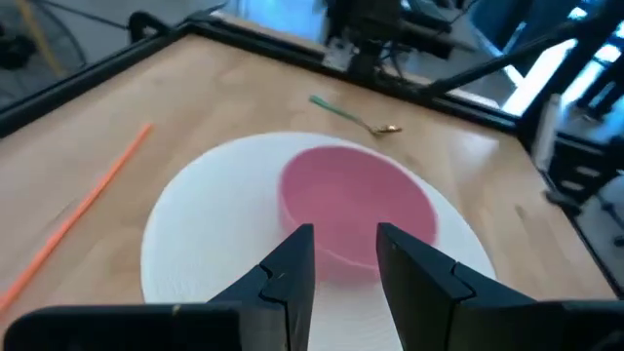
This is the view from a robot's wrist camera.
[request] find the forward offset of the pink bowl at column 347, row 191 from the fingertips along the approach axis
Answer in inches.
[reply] 8.8 inches
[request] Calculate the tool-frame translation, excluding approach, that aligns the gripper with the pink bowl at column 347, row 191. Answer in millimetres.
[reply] 25 millimetres right, 75 millimetres down
